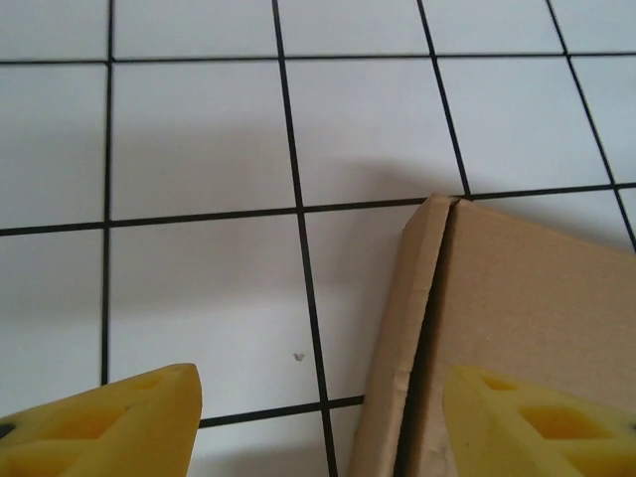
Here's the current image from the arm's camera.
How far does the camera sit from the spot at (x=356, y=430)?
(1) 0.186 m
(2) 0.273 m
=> 1
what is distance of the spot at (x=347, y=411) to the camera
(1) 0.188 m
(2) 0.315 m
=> 1
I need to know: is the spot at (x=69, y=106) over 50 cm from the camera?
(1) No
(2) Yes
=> 1
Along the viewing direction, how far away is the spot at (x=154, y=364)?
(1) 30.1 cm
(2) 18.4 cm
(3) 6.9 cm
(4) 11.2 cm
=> 2
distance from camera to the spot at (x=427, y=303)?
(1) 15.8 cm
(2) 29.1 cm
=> 1
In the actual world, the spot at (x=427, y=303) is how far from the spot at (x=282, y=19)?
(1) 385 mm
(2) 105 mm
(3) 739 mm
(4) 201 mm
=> 4
